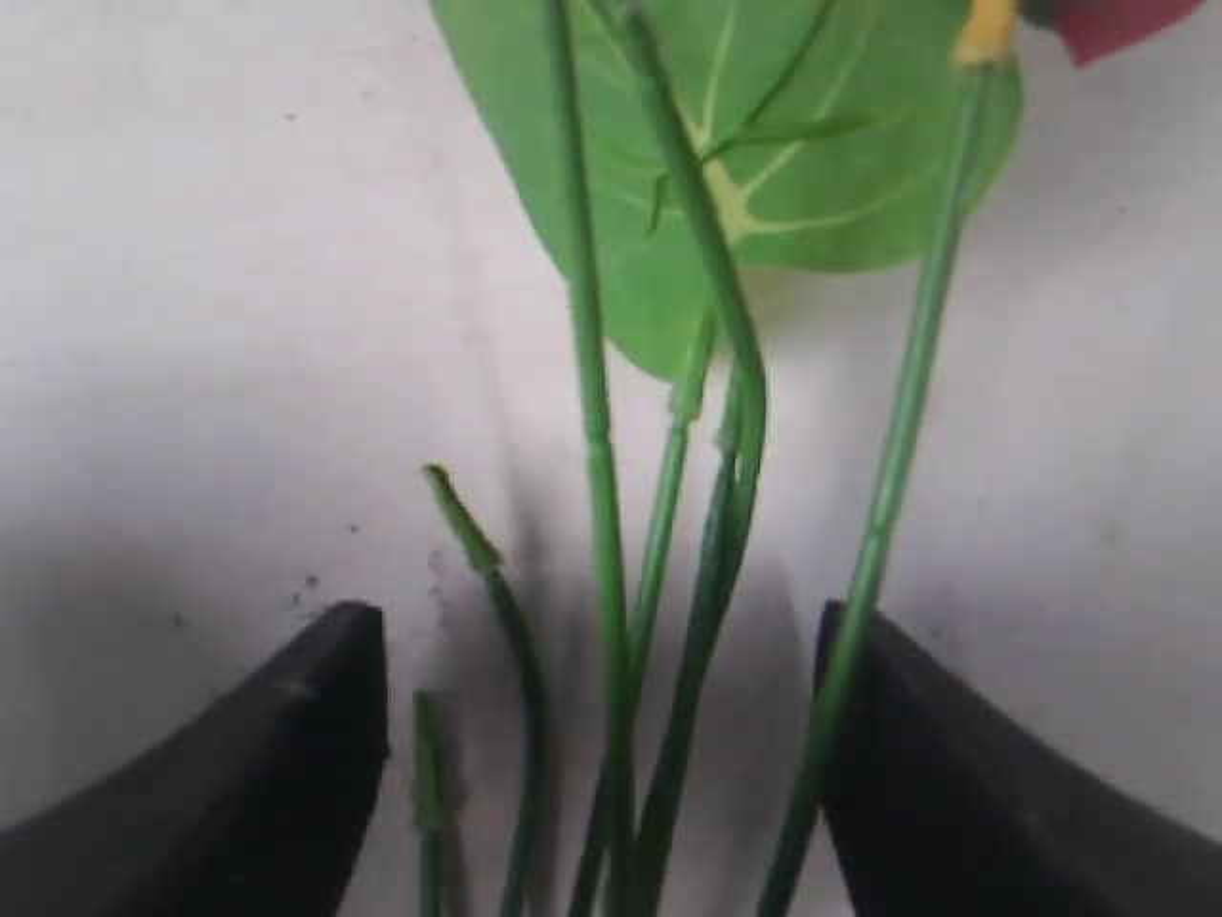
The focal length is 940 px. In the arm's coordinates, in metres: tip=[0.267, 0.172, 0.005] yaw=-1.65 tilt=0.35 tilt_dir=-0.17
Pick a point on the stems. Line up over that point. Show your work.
Stems: pixel (608, 574)
Going straight down, the gripper lands at: (597, 633)
Gap right in the image ≈ 0.001 m
Gap up in the image ≈ 0.009 m
Image right, in the arm's axes = (cos(yaw), sin(yaw)) = (cos(-1.65), sin(-1.65)) = (-0.079, -0.997)
Image up, in the arm's axes = (-sin(yaw), cos(yaw)) = (0.997, -0.079)
Move = gap right × image right + gap up × image up = 0.001 × (-0.079, -0.997) + 0.009 × (0.997, -0.079) = (0.009, -0.002) m
Goal = tip + move = (0.267, 0.172) + (0.009, -0.002) = (0.276, 0.170) m
Length of the move = √(0.009² + (-0.002)²) = 0.009 m
Lined up already (within 0.02 m)? 0.009 < 0.02, so yes
